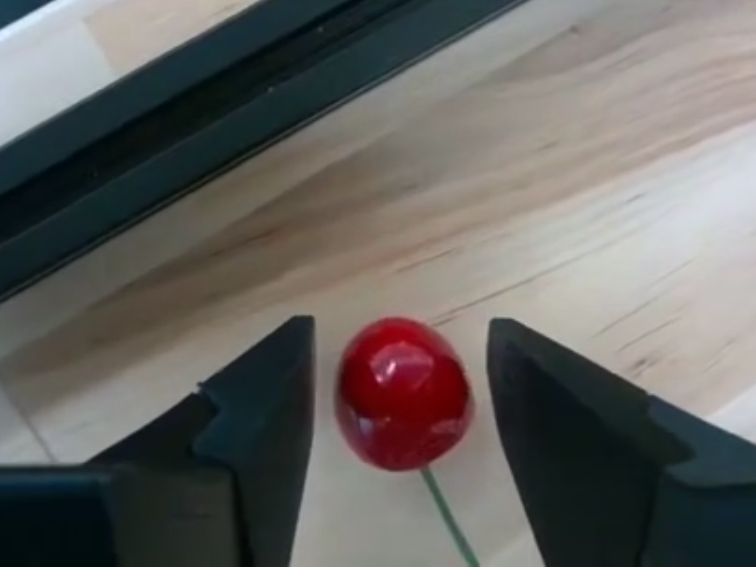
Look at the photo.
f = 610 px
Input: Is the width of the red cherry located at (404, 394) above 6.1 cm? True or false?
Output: False
